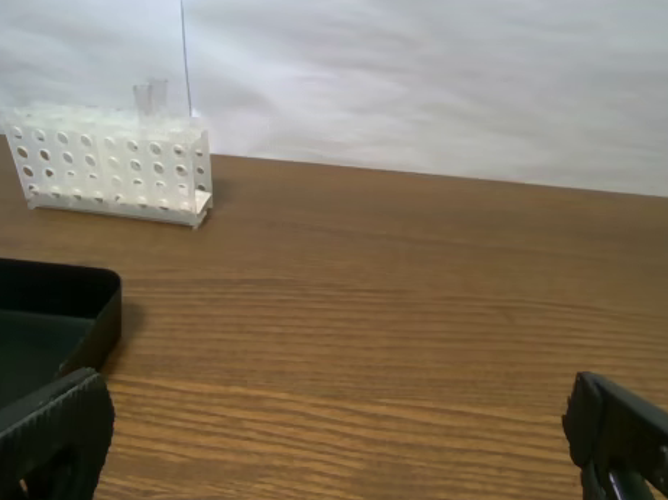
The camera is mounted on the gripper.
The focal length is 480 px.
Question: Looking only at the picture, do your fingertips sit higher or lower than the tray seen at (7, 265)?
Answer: In the picture, the fingertips appear lower than the tray seen at (7, 265).

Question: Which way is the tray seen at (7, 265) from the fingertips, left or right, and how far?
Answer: 9.2 inches to the left to line up with the tray seen at (7, 265).

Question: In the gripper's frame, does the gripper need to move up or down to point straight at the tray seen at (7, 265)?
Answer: In the end effector's frame, pointing straight at the tray seen at (7, 265) requires the gripper to move down.

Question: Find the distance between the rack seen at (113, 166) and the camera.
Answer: Approximately 17.3 inches.

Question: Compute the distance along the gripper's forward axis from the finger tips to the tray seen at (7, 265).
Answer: I'd say 8.2 inches.

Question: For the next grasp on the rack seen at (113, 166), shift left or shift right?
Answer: Left, no doubt.

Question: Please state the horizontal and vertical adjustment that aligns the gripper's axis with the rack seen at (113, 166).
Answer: In the tool frame, pointing the fingers straight at the rack seen at (113, 166) calls for a shift of 8.5 inches to the left and 2.5 inches down.

